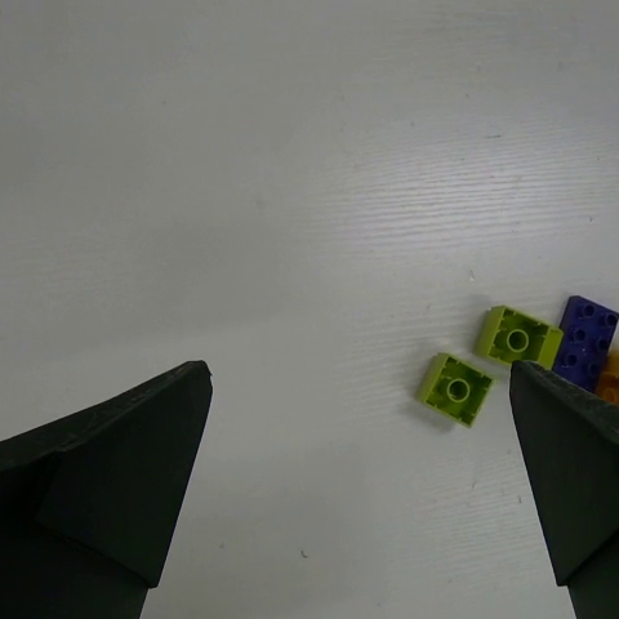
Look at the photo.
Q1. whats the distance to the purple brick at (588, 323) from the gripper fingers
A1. ~21.0 centimeters

